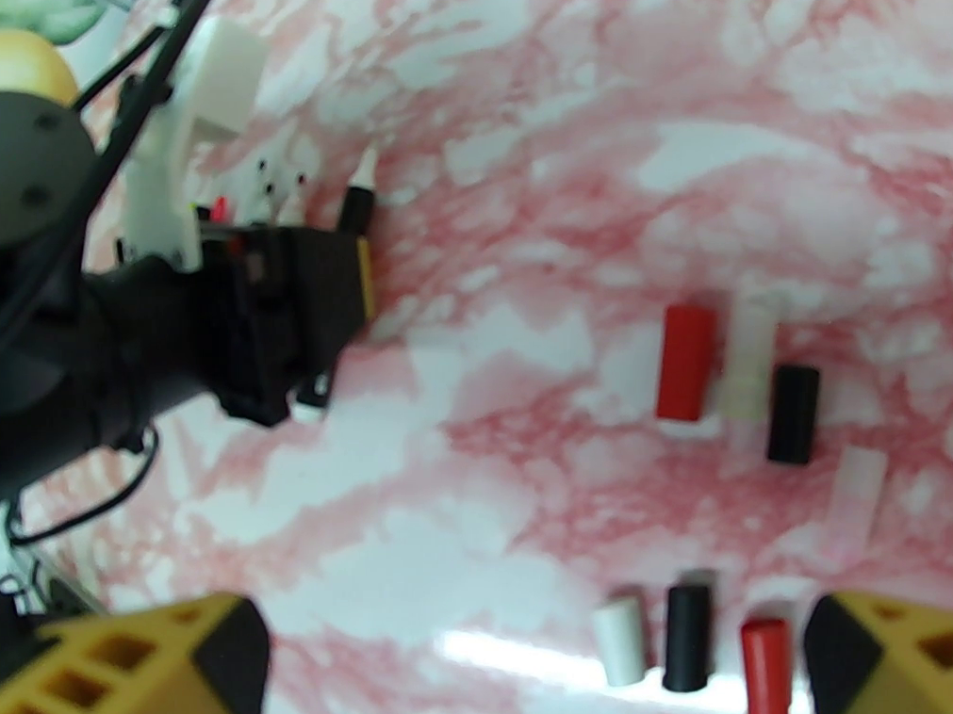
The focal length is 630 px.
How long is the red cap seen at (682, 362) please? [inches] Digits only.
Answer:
1.5
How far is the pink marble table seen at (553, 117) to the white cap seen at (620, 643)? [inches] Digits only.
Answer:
8.1
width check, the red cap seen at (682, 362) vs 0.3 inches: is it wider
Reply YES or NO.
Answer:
YES.
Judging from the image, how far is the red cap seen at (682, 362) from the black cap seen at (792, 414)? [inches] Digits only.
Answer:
1.6
